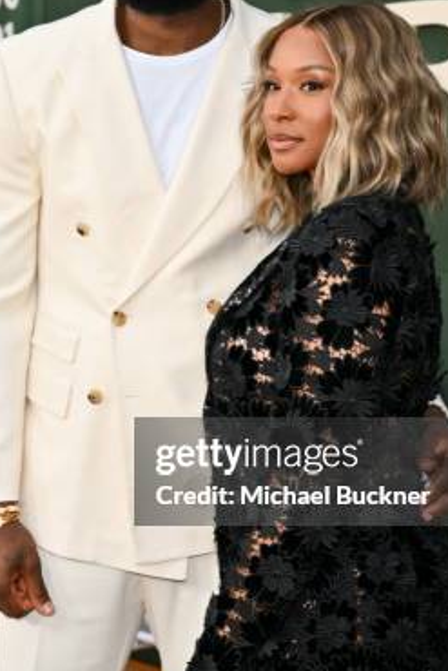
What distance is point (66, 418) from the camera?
2.23 m

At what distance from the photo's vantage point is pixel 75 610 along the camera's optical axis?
221 cm

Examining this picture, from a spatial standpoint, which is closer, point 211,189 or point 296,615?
point 296,615

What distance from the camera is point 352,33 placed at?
180 centimetres

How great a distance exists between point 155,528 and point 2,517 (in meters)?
0.21

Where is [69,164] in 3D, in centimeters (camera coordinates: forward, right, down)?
(219, -21, -23)

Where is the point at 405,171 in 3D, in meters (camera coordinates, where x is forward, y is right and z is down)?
(1.78, 0.20, -0.18)

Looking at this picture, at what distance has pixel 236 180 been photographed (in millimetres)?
2180

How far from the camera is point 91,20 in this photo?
224cm

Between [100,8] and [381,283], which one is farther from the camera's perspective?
[100,8]

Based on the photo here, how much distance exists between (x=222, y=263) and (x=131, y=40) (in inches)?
13.6

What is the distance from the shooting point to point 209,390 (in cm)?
184

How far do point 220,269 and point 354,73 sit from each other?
48 cm

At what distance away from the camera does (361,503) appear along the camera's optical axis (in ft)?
5.72

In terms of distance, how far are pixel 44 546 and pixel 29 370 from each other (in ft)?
0.80

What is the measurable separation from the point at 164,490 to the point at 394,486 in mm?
538

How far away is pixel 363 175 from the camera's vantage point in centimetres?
177

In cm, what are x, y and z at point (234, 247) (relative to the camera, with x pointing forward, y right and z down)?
(220, 1, -12)

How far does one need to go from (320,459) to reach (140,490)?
1.92 ft

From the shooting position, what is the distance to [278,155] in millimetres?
1878
